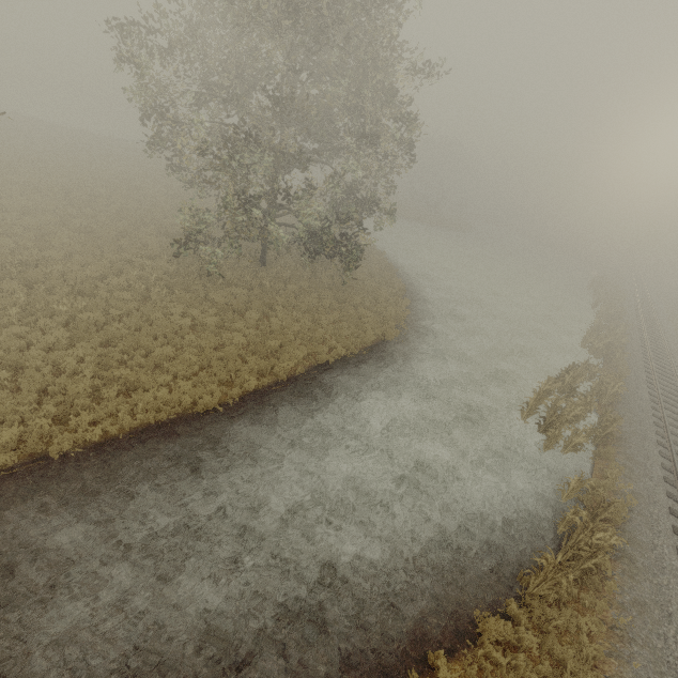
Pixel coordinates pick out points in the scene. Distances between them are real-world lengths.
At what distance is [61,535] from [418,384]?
13462 mm

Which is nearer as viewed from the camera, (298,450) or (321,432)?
(298,450)

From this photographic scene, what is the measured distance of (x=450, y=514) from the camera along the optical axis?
35.5ft

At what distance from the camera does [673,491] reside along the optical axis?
528 inches

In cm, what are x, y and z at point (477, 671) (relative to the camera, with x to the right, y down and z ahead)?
(304, 729, 753)

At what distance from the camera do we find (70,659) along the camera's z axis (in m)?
6.17

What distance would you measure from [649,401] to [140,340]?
26498mm

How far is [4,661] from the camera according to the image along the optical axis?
5.95 metres

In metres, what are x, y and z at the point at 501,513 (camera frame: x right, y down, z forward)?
(5.38, 5.80, 11.36)

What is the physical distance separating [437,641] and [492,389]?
12352 mm

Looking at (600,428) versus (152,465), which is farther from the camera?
(600,428)

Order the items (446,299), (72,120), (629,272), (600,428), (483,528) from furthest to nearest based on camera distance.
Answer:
(629,272) → (72,120) → (446,299) → (600,428) → (483,528)

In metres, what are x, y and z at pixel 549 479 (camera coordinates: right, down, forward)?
(8.18, 5.47, 13.32)

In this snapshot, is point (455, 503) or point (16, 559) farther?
point (455, 503)

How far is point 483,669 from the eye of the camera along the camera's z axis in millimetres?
7574

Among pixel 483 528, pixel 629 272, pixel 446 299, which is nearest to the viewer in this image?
pixel 483 528

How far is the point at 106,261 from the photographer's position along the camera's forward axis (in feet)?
55.2

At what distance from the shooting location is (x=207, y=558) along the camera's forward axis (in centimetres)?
806

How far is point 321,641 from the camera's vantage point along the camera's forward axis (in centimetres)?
733

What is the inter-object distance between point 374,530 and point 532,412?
1017 cm

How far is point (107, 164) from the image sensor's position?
31.1 metres

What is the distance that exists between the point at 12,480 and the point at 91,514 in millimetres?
2119
